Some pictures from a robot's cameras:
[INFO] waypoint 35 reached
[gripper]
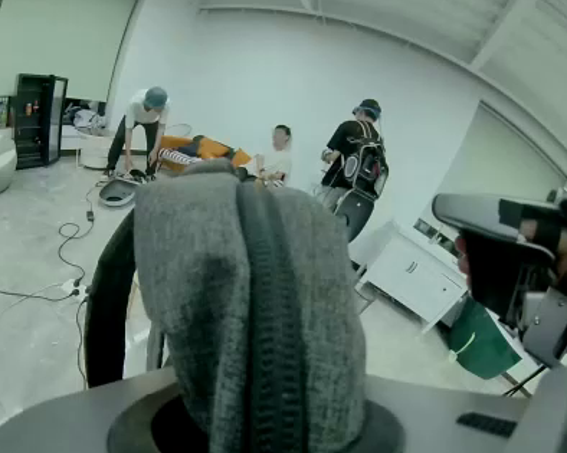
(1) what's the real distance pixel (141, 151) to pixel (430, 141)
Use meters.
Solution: Somewhere around 3.66 meters.
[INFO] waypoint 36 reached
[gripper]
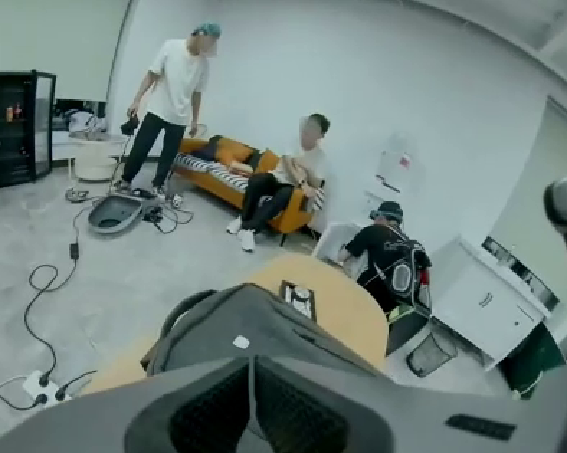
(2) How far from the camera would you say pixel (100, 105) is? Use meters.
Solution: It's about 1.87 meters away.
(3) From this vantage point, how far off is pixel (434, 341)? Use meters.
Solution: Roughly 1.02 meters.
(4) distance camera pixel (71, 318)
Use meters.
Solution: The depth is 0.57 meters.
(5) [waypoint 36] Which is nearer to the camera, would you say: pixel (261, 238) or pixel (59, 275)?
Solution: That would be pixel (59, 275).
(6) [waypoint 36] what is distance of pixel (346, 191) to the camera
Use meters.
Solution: About 2.06 meters from the camera.
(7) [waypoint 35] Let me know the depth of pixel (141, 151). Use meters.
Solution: It's roughly 2.79 meters from the lens.
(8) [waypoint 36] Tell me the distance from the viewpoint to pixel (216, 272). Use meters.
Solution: It's roughly 1.23 meters from the lens.
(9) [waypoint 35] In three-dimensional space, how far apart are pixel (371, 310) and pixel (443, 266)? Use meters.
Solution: Best guess: 0.79 meters.
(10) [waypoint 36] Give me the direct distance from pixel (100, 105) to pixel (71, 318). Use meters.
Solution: 2.56 meters or so.
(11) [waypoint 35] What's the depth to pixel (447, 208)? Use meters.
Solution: 0.17 meters or so.
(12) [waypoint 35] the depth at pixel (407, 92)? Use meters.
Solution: Depth: 2.00 meters.
